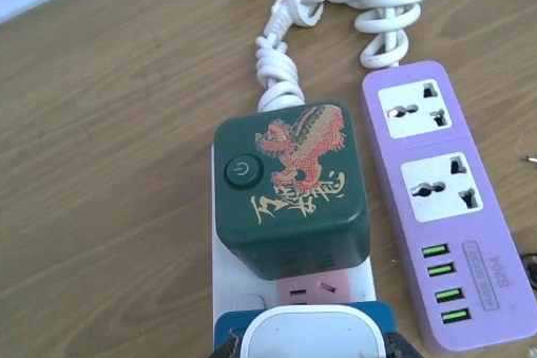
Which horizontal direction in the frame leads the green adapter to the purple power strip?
right
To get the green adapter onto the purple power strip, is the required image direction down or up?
down
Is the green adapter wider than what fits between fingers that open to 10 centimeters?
no
